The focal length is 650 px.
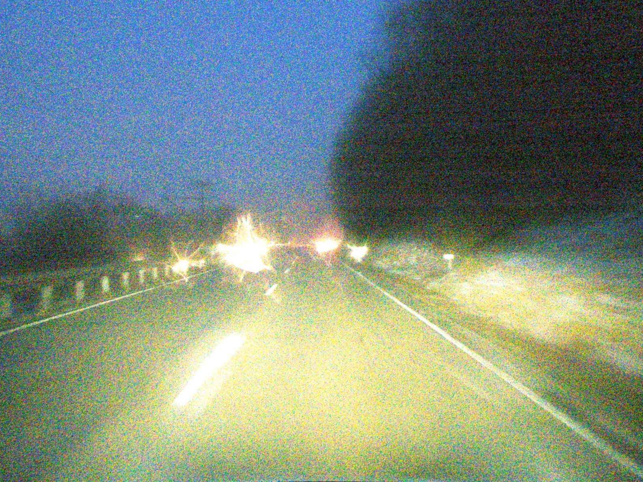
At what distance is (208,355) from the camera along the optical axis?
8.61 m

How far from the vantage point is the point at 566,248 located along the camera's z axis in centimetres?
1311

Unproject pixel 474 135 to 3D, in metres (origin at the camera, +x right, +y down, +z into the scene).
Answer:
(6.77, -4.45, 28.61)

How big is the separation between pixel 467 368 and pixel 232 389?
2.98m

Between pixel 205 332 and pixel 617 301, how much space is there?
247 inches

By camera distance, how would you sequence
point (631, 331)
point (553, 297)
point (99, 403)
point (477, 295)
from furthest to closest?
1. point (477, 295)
2. point (553, 297)
3. point (631, 331)
4. point (99, 403)

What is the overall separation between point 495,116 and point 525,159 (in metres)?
3.96

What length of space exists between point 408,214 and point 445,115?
16.6 meters

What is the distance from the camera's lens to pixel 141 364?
25.4 ft

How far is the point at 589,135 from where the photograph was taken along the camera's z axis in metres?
16.1

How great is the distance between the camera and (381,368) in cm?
773

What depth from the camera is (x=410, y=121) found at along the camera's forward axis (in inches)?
1227

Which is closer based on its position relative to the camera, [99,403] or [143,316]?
[99,403]

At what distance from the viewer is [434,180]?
123 feet

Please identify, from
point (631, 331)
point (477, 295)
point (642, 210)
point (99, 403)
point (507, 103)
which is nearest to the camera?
point (99, 403)

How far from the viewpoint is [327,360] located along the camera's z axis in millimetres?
8279

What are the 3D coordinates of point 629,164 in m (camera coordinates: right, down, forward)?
(7.76, -1.85, 16.34)

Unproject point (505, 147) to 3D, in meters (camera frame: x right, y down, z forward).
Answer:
(6.15, -2.98, 21.61)

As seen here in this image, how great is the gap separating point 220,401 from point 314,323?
5.50 metres

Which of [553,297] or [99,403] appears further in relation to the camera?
[553,297]

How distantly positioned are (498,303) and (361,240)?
30139 millimetres

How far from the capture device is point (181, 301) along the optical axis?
16.5 meters
